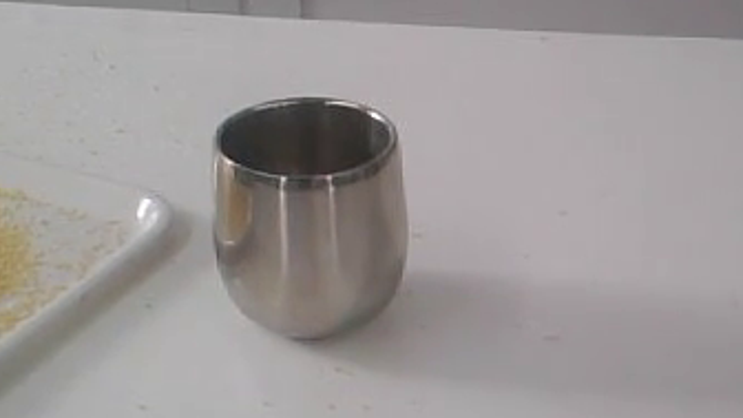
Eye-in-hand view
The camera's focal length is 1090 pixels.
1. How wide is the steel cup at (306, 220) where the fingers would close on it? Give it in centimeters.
Around 7.9 centimeters across.
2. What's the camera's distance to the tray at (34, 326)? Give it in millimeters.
Roughly 459 millimeters from the viewpoint.
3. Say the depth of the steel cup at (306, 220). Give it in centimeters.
It's about 41.9 centimeters away.
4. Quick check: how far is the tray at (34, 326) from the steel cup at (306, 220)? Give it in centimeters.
My estimate is 13.0 centimeters.
